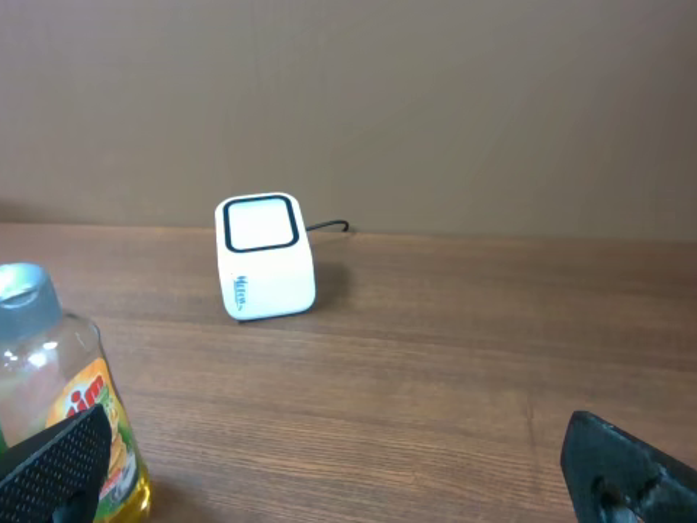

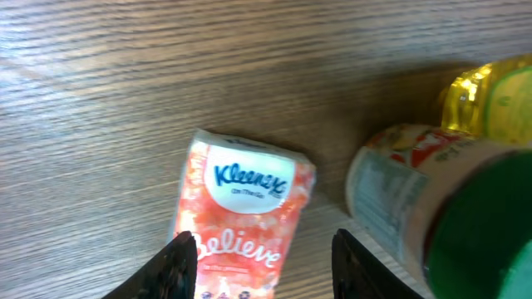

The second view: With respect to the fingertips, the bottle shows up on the right side of the frame.
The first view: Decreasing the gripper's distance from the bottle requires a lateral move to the left.
